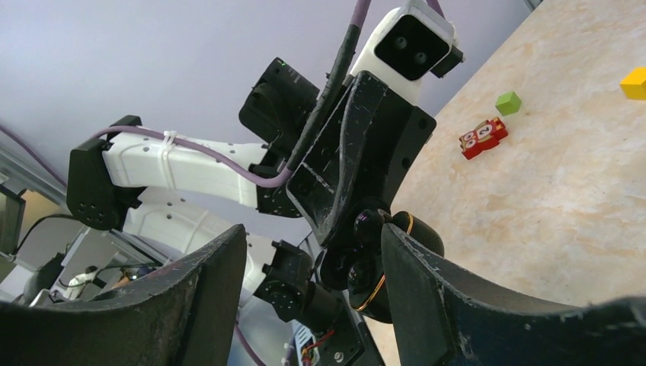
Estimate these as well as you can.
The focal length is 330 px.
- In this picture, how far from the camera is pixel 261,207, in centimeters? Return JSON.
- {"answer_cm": 36.8}
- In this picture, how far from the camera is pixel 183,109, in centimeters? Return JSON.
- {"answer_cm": 68.8}
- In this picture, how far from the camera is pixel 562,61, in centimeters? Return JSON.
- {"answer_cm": 52.2}
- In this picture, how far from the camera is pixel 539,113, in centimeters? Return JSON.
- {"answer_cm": 48.1}
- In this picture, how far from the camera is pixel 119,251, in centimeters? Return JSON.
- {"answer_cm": 71.9}
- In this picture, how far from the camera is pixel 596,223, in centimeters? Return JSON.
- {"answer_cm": 31.8}
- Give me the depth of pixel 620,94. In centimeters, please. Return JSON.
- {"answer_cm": 39.6}
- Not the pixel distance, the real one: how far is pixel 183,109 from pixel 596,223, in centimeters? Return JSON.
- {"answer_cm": 70.1}
